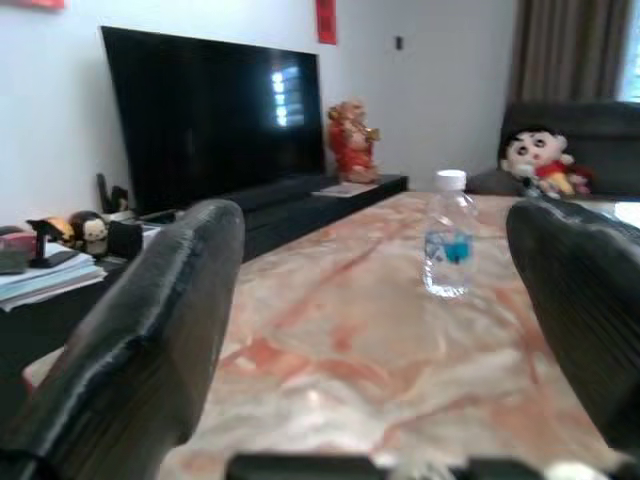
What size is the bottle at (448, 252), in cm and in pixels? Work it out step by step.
Real size ≈ 13.8 cm
Edge pixels: (447, 297), (451, 170)
Apparent size = √((451 − 447)² + (297 − 170)²) = 127 px
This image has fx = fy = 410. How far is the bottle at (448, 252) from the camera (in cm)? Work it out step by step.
Distance from the camera = focal length × real size / apparent size = 410 × 13.8 / 127 = 44.6 cm
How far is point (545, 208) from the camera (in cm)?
8.6
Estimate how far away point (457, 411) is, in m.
0.278
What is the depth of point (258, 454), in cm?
4.8
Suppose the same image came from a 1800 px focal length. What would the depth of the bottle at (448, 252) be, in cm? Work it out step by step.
Distance from the camera = focal length × real size / apparent size = 1800 × 13.8 / 127 = 195.6 cm
